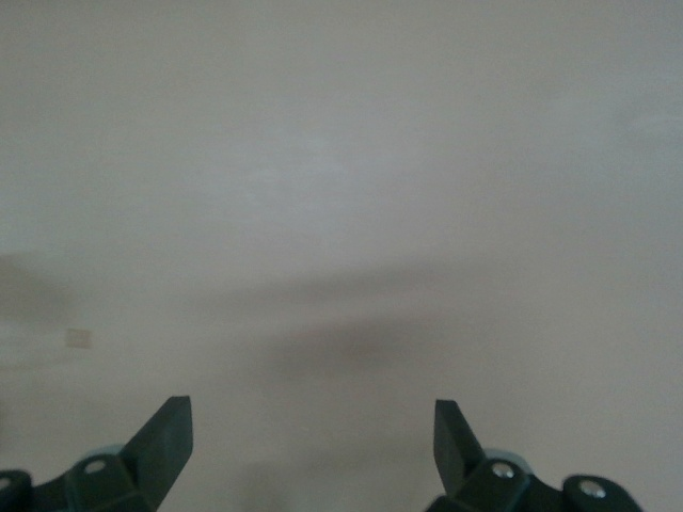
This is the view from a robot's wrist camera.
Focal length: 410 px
**Estimate, in the real 3D scene, the distance from the surface at <90, 122> to the surface at <639, 202>.
(A) 268.9 cm (B) 136.2 cm (C) 69.0 cm (D) 530.8 cm**
(C)

**Estimate, in the real 3D scene, the distance from the surface at <494, 50> to the surface at <546, 50>.
(A) 1.1 cm (B) 2.0 cm (C) 6.7 cm (D) 3.6 cm**
(C)

**Estimate, in the real 3D scene, the distance from the surface at <327, 321> to the surface at <626, 210>.
(A) 84.9 cm (B) 41.5 cm**
(B)

**What's the range from the camera to the surface at <327, 321>?
(A) 146.1 cm (B) 52.0 cm (C) 87.1 cm**
(B)

**Tell me how far into the scene the surface at <474, 486> sits, measured from the camera.
(A) 61.4 cm (B) 33.4 cm (C) 9.9 cm (D) 18.2 cm**
(C)

**distance from camera to the surface at <90, 122>?
(A) 79.9 cm (B) 133.2 cm (C) 47.9 cm (D) 222.3 cm**
(C)

